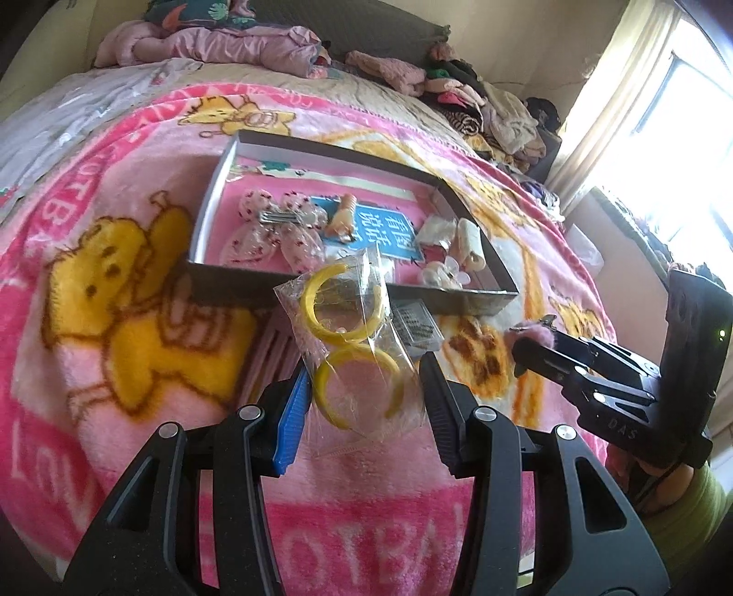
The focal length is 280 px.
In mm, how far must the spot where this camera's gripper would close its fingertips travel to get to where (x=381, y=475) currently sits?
84

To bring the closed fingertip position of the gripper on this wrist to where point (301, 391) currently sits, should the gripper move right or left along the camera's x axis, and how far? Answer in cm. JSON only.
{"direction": "left", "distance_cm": 2.2}

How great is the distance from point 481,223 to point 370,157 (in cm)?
21.9

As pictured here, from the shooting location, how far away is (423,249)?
0.311 metres

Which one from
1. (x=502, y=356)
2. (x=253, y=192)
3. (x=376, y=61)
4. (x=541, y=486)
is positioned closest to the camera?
(x=541, y=486)

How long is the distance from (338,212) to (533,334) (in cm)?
18.9

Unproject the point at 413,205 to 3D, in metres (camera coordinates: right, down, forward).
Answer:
(0.067, -0.122, 0.376)

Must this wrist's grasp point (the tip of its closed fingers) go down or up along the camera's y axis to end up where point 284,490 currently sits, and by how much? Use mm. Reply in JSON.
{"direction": "down", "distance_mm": 77}

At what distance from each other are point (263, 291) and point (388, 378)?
109mm

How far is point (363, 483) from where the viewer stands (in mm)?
145

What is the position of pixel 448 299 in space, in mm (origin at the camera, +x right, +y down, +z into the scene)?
(70, 6, 233)

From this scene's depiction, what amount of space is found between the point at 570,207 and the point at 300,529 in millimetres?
2001

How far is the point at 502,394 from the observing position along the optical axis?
0.757ft

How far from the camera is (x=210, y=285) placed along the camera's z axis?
0.523 ft

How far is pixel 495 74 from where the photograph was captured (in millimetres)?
1641

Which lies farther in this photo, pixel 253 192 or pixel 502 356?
pixel 502 356

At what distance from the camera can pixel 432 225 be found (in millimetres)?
331

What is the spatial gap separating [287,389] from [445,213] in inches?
14.11

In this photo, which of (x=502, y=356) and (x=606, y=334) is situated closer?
(x=502, y=356)

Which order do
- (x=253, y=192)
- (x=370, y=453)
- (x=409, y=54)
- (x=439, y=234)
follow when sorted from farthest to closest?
(x=409, y=54)
(x=439, y=234)
(x=253, y=192)
(x=370, y=453)

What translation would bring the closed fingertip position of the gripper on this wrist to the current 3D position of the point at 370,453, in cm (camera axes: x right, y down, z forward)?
(0.3, 6.7, 2.8)

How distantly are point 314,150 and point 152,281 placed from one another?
0.828 feet

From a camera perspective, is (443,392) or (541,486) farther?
(443,392)

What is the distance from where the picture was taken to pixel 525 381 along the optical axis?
24.8cm

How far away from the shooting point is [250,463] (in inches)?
2.21

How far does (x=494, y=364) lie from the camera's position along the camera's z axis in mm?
247

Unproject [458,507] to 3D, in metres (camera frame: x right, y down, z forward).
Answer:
(0.066, 0.154, 0.151)
